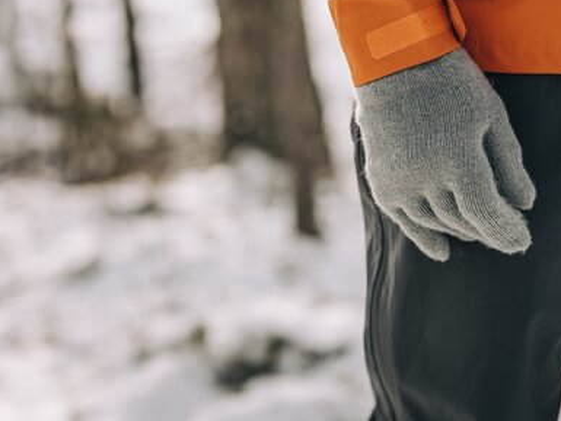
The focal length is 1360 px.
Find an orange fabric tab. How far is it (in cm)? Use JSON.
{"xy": [408, 31], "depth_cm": 115.1}
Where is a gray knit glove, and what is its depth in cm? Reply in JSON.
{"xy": [445, 156], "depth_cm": 113.6}
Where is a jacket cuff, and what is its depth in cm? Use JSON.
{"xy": [399, 42], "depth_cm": 115.2}
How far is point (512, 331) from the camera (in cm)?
120.9
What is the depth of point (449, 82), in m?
1.149
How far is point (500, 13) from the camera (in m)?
1.185
